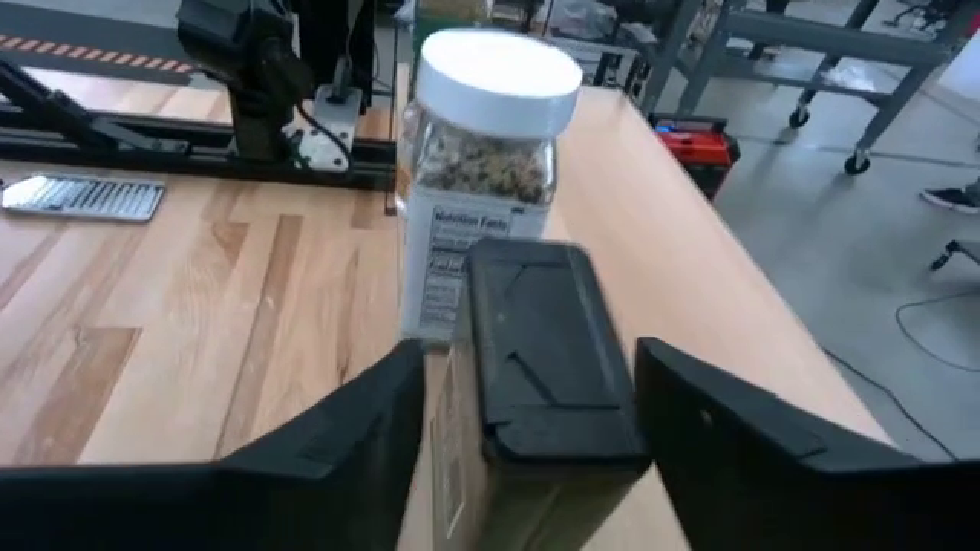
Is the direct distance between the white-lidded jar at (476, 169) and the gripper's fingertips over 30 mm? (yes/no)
yes

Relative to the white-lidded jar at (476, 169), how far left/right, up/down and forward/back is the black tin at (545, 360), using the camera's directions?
14 mm to the right / 45 mm down / 44 mm back

